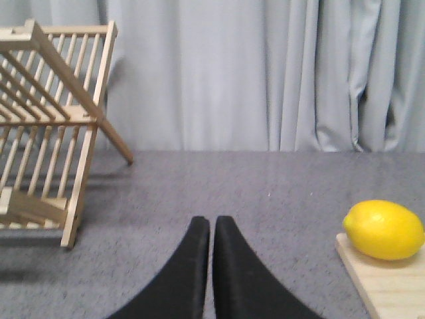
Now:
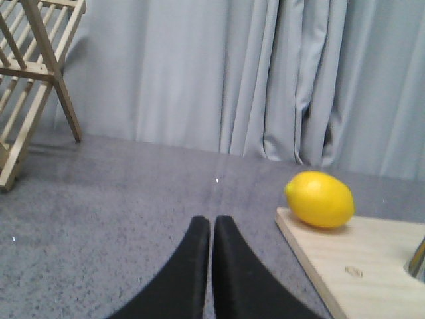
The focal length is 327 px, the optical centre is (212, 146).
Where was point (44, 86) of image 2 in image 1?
[90, 132]
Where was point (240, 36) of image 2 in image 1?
[277, 25]
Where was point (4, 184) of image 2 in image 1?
[66, 244]
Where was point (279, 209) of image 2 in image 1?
[339, 236]
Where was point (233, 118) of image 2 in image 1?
[280, 114]
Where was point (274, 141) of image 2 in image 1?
[328, 131]
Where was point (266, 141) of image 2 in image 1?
[319, 132]
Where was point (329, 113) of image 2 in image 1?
[390, 95]
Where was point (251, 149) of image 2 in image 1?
[303, 143]
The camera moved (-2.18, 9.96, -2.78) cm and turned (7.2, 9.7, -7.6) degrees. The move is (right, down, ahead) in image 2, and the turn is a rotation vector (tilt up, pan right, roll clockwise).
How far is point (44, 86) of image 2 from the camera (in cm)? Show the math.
In image 1: (90, 132)
Lens distortion: small
With the camera's turn undone = (90, 132) rotated by (-7.2, -9.7, 7.6) degrees = (23, 152)
Disparity in y = 152 - 86 = 66 px
Pixels from centre = 152 - 146 = 6 px
Depth = (focal length * move down - pixels from centre * move ahead) / disparity = (327 * 9.96 - 6 * (-2.78)) / 66 = (3256.92 - (-16.68)) / 66 = 3273.6 / 66 = 49.6 cm
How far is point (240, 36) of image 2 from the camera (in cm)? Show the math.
In image 1: (277, 25)
Lens distortion: small
With the camera's turn undone = (277, 25) rotated by (-7.2, -9.7, 7.6) degrees = (231, 77)
Disparity in y = 77 - 36 = 41 px
Pixels from centre = 77 - 146 = -69 px
Depth = (focal length * move down - pixels from centre * move ahead) / disparity = (327 * 9.96 - (-69) * (-2.78)) / 41 = (3256.92 - 191.82) / 41 = 3065.1 / 41 = 74.8 cm
